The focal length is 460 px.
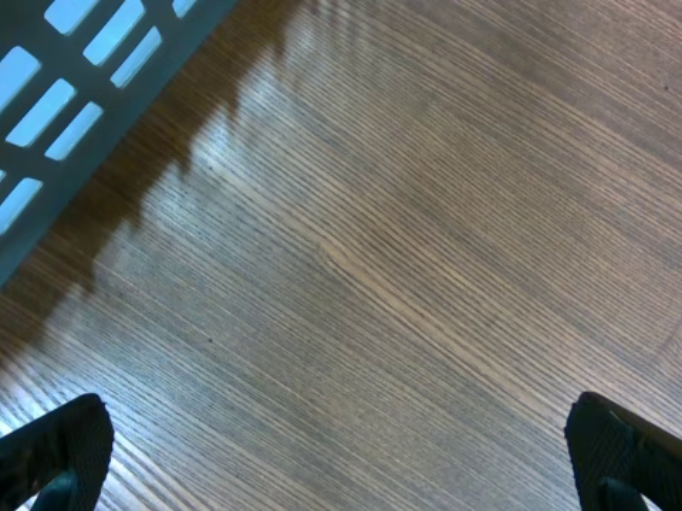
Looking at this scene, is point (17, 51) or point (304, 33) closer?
point (17, 51)

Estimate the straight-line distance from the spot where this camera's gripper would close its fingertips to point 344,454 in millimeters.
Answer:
134

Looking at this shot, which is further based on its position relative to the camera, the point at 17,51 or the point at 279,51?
the point at 279,51

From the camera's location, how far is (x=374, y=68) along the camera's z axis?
9.03 inches

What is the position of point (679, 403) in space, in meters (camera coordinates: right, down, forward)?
(0.162, 0.071, 0.217)

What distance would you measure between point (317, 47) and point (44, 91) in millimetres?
130

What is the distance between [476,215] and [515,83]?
0.07 metres

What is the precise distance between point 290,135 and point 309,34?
0.05 meters

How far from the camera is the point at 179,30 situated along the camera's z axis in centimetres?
19.3

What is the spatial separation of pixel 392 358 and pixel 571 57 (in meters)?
0.17

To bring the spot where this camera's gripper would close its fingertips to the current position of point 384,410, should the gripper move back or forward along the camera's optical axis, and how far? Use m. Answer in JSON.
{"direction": "forward", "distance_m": 0.122}

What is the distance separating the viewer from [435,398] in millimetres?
217

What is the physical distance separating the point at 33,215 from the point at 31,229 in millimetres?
16

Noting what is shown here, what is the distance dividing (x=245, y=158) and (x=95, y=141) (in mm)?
65

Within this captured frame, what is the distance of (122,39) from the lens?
15.9 cm

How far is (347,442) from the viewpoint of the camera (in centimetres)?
21.6

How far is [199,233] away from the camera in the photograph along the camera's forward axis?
8.79 inches

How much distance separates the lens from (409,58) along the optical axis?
0.23 meters

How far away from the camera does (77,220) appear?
0.22 meters

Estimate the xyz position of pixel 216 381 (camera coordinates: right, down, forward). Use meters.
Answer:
(-0.059, 0.059, 0.218)

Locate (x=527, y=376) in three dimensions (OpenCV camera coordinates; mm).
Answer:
(89, 58, 218)

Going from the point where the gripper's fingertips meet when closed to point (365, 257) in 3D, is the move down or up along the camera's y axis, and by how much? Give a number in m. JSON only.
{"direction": "up", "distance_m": 0.033}

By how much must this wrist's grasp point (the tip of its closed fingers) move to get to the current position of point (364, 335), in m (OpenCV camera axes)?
(0.012, 0.004, 0.125)

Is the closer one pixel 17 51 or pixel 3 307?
pixel 17 51

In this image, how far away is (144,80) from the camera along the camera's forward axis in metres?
0.20
